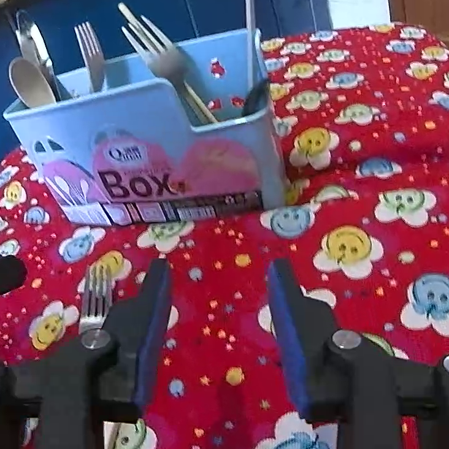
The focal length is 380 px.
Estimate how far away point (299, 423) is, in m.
0.14
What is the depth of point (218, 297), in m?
0.21
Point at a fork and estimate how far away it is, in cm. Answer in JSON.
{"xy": [88, 42], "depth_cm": 25.0}
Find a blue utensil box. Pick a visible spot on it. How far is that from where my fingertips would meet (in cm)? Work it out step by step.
Where the fingertips would meet: pixel (220, 277), depth ≈ 12.9 cm
Blue utensil box: pixel (119, 156), depth ≈ 24.4 cm
Ahead = object depth − fingertip depth = 24.4 − 12.9 = 11.5 cm
Right of the fingertips ≈ -6.6 cm
Down from the fingertips ≈ -4.9 cm
Total distance = √(ahead² + right² + down²) = √(11.5² + (-6.6)² + (-4.9)²) = 14.1 cm
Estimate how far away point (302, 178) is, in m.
0.30
